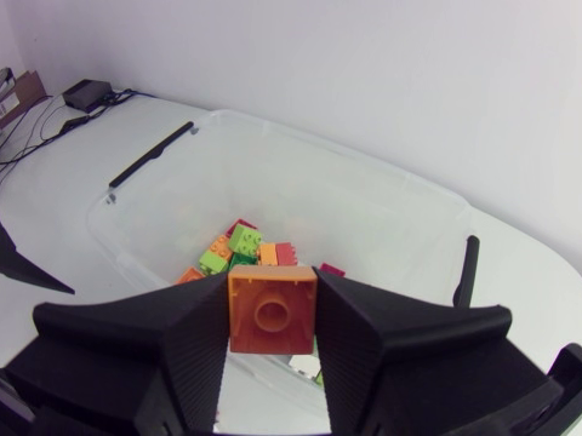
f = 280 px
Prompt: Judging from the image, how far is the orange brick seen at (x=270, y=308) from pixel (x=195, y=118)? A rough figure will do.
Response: Approximately 60 cm.

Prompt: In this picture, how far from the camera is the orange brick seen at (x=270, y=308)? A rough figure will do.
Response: Approximately 9 cm.

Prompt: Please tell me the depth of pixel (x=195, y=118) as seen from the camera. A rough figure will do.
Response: Approximately 59 cm.

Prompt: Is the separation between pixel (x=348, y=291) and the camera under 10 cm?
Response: Yep.

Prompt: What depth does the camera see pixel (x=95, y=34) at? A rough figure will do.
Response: Approximately 59 cm.

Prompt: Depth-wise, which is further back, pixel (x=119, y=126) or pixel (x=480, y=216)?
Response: Pixel (x=119, y=126).

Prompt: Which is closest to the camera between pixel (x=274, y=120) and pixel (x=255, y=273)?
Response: Pixel (x=255, y=273).

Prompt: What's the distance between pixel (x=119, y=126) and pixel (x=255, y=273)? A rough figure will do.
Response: Approximately 70 cm.

